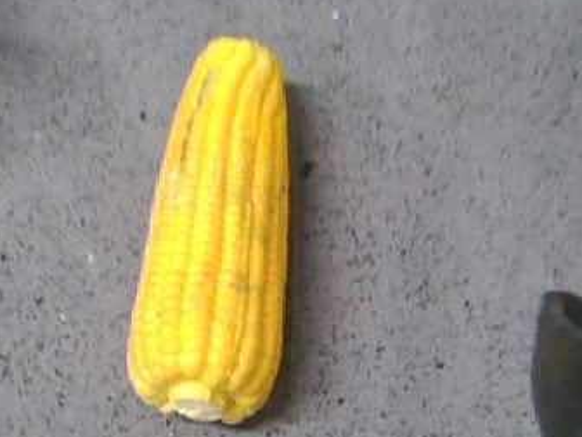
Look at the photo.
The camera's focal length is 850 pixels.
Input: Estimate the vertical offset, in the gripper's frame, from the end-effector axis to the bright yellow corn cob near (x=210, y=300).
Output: Go 0.073m down.
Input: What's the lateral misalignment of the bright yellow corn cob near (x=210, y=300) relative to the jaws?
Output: From here, 0.009m left.
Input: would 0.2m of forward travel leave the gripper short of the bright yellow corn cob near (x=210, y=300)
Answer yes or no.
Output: No.
